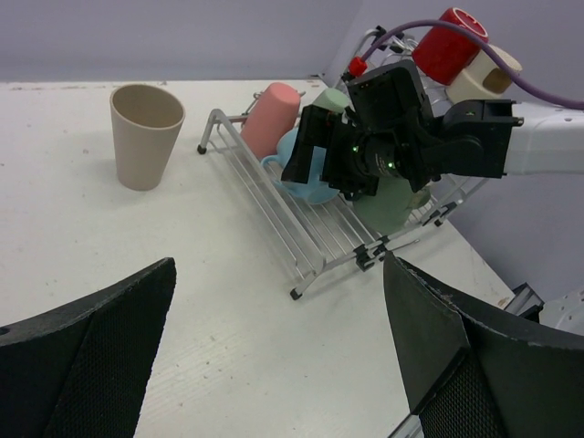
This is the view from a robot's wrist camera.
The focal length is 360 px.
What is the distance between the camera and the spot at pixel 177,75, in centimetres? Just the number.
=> 73.2
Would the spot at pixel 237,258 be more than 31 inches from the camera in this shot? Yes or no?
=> no
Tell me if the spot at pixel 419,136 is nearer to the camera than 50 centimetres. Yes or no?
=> yes
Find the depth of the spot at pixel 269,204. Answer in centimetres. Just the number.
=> 59.8
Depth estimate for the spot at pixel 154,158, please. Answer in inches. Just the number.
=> 18.1
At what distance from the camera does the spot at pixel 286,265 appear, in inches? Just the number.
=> 21.1
